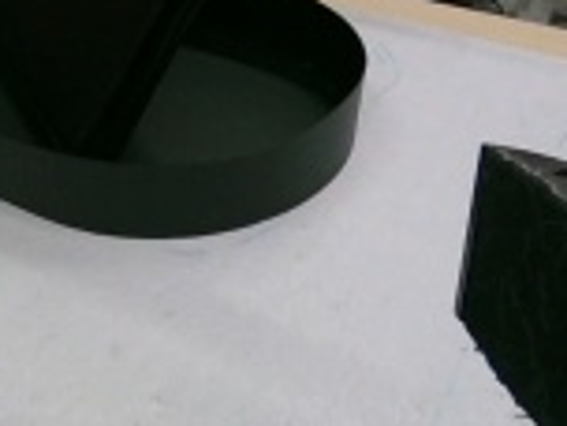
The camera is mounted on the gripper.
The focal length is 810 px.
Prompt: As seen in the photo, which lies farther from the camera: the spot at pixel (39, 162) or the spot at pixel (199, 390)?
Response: spot at pixel (39, 162)

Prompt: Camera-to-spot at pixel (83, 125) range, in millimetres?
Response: 286

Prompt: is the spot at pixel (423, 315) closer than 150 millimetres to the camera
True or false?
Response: false

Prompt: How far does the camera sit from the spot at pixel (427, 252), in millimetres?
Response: 272

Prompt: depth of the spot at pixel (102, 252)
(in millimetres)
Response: 260

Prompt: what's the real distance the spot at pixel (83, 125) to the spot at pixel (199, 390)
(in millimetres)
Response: 116

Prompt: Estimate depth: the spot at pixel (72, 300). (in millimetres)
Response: 241

